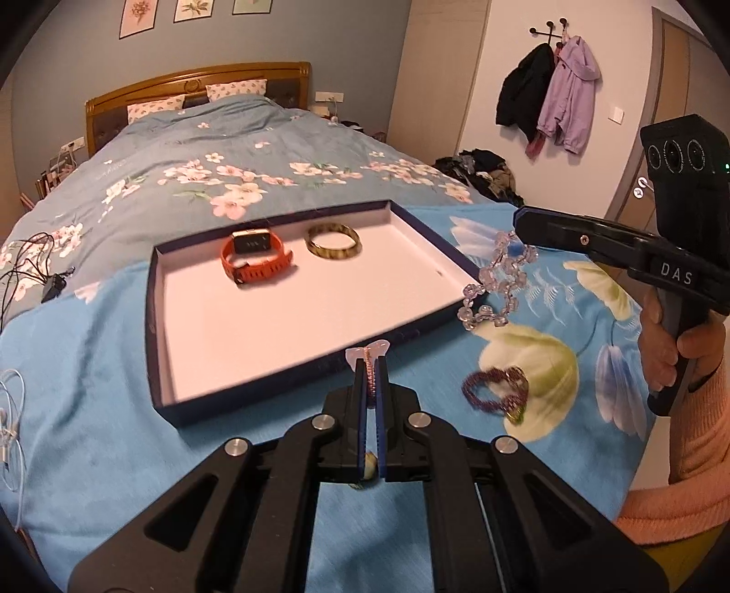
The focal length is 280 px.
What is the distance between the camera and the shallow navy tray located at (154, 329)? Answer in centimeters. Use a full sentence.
Looking through the camera, the shallow navy tray located at (154, 329) is about 17 cm away.

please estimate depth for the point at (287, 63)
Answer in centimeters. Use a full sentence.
Relative to the camera, the point at (287, 63) sits at a depth of 153 cm.

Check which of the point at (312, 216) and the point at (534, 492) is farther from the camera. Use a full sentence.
Between the point at (312, 216) and the point at (534, 492), the greater distance from the camera belongs to the point at (312, 216).

